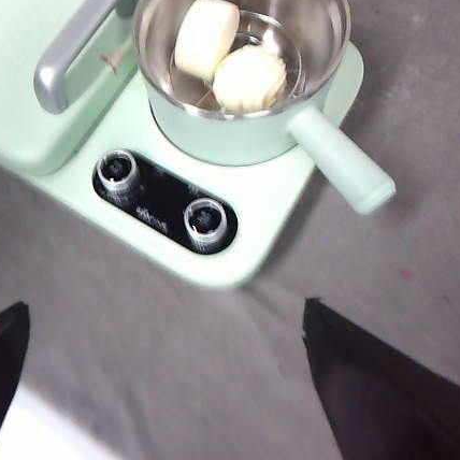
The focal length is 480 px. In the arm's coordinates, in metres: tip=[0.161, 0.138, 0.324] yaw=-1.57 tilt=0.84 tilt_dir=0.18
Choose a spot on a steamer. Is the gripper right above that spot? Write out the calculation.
Steamer: at (234, 134)
Where the gripper would land: (234, 401)
Gap right in the image ≈ 0.017 m
Gap up in the image ≈ 0.171 m
Image right, in the arm's axes = (cos(yaw), sin(yaw)) = (cos(-1.57), sin(-1.57)) = (0.001, -1.000)
Image up, in the arm's axes = (-sin(yaw), cos(yaw)) = (1.000, 0.001)
Move = gap right * image right + gap up * image up = 0.017 * (0.001, -1.000) + 0.171 * (1.000, 0.001) = (0.171, -0.017) m
Goal = tip + move = (0.161, 0.138) + (0.171, -0.017) = (0.332, 0.121) m
Length of the move = sqrt(0.171^2 + (-0.017)^2) = 0.172 m
Lined up (within 0.02 m)? 0.172 >= 0.02, so no
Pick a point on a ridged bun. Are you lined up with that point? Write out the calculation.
Ridged bun: at (248, 75)
Where the gripper would land: (234, 401)
Gap right in the image ≈ 0.030 m
Gap up in the image ≈ 0.214 m
Image right, in the arm's axes = (cos(yaw), sin(yaw)) = (cos(-1.57), sin(-1.57)) = (0.001, -1.000)
Image up, in the arm's axes = (-sin(yaw), cos(yaw)) = (1.000, 0.001)
Move = gap right * image right + gap up * image up = 0.030 * (0.001, -1.000) + 0.214 * (1.000, 0.001) = (0.214, -0.030) m
Goal = tip + move = (0.161, 0.138) + (0.214, -0.030) = (0.375, 0.108) m
Length of the move = sqrt(0.214^2 + (-0.030)^2) = 0.216 m
Lined up (within 0.02 m)? 0.216 >= 0.02, so no
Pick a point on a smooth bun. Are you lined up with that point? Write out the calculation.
Smooth bun: at (202, 37)
Where the gripper would land: (234, 401)
Gap right in the image ≈ -0.003 m
Gap up in the image ≈ 0.247 m
Image right, in the arm's axes = (cos(yaw), sin(yaw)) = (cos(-1.57), sin(-1.57)) = (0.001, -1.000)
Image up, in the arm's axes = (-sin(yaw), cos(yaw)) = (1.000, 0.001)
Move = gap right * image right + gap up * image up = -0.003 * (0.001, -1.000) + 0.247 * (1.000, 0.001) = (0.247, 0.003) m
Goal = tip + move = (0.161, 0.138) + (0.247, 0.003) = (0.408, 0.141) m
Length of the move = sqrt(0.247^2 + 0.003^2) = 0.247 m
Lined up (within 0.02 m)? 0.247 >= 0.02, so no
